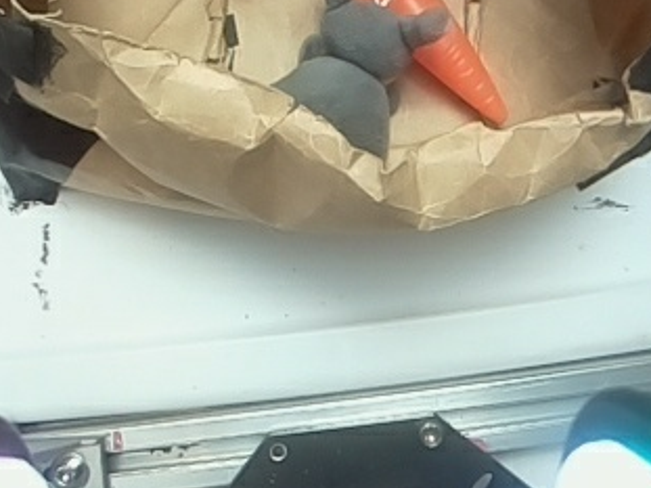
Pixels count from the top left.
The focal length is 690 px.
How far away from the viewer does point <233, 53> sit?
11.2 inches
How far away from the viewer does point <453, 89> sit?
10.8 inches
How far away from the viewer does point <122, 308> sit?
11.3 inches
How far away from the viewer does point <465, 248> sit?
11.6 inches
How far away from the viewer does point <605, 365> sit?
11.9 inches
